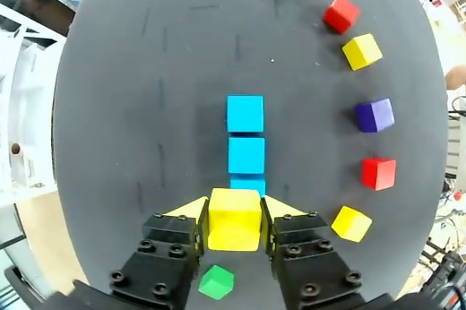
1. Estimate the camera's range to the red cube located at (342,13). Roughly is fine.
152 millimeters
2. Would the small light-blue plastic-looking cube located at (245,110) make it through a 50 millimeters-wide passage? Write 1 for yes and 0 for no.
1
